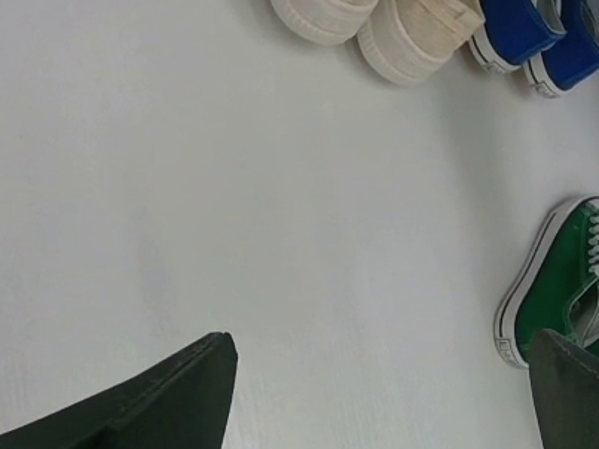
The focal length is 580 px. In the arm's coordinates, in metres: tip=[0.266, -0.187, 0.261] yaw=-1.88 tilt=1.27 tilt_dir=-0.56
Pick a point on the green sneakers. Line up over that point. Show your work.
Green sneakers: at (577, 286)
Spot straight below the gripper: (119, 404)
Offset right in the picture ≈ 0.383 m
Offset up in the picture ≈ 0.126 m
Picture right, in the arm's axes = (cos(yaw), sin(yaw)) = (cos(-1.88), sin(-1.88)) = (-0.304, -0.953)
Picture up, in the arm's axes = (-sin(yaw), cos(yaw)) = (0.953, -0.304)
Move = offset right × picture right + offset up × picture up = 0.383 × (-0.304, -0.953) + 0.126 × (0.953, -0.304) = (0.004, -0.403) m
New position = tip + move = (0.266, -0.187) + (0.004, -0.403) = (0.270, -0.590) m
Distance to move = √(0.004² + (-0.403)²) = 0.403 m
Lined up to begin with (within 0.02 m)? 0.403 ≥ 0.02, so no
